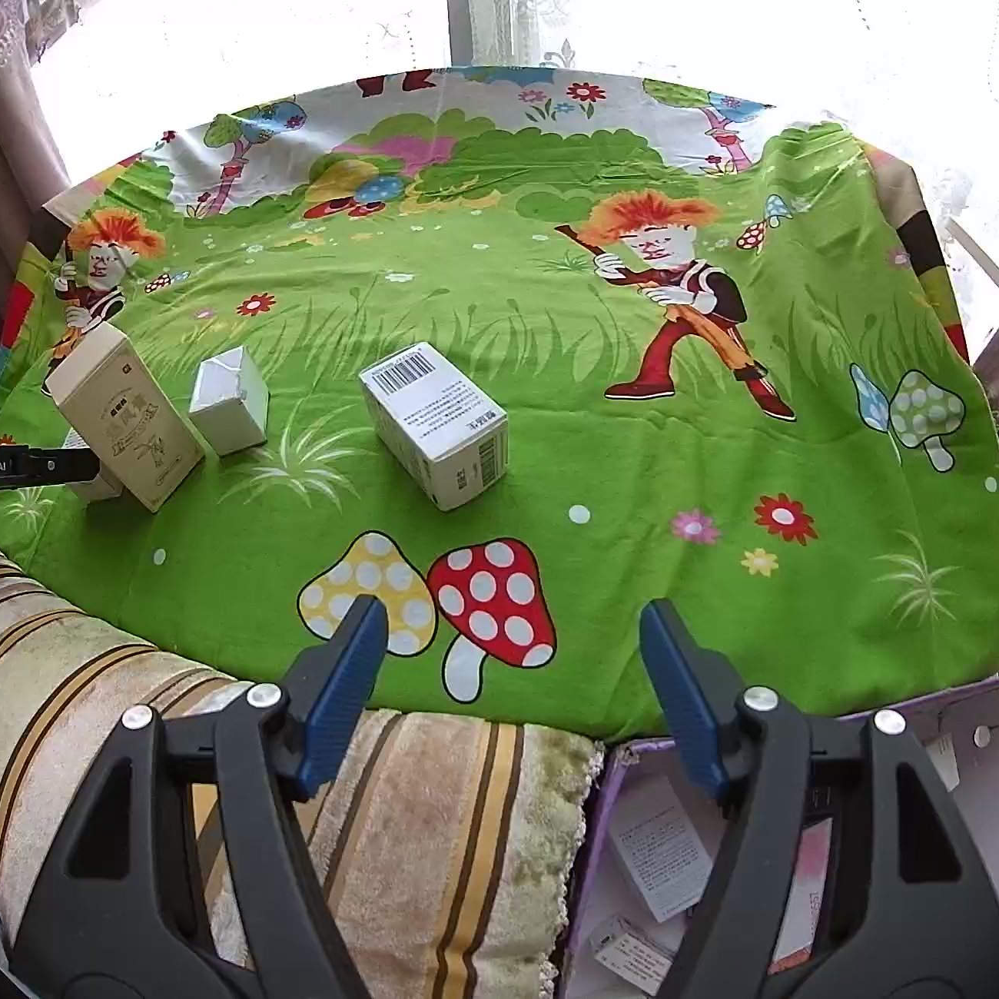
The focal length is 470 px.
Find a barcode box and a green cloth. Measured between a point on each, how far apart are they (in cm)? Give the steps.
Barcode box: pixel (446, 431), depth ≈ 19.5 cm
Green cloth: pixel (838, 549), depth ≈ 19.7 cm
Offset across the image ≈ 20.0 cm
Depth offset = 19.7 - 19.5 = 0.2 cm
Straight-line distance = √(offset across the image² + depth offset²) = √(20.0² + 0.2²) = 20.0 cm
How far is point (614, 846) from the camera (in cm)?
13.6
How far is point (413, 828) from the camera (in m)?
0.106
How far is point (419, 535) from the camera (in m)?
0.212
